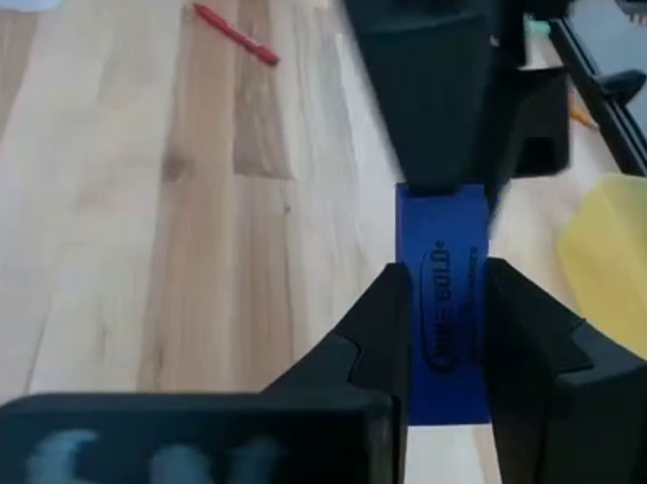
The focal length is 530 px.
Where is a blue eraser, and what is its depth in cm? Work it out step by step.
Location: (441, 221)
Edge pixels: (442, 196), (442, 423)
Apparent span = 423 - 196 = 227 px
Physical span ~ 4.6 cm
Depth = focal length * physical span / apparent span = 530 * 4.6 / 227 = 10.7 cm
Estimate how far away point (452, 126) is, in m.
0.107
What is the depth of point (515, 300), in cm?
8.1
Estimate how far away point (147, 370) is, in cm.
25.7
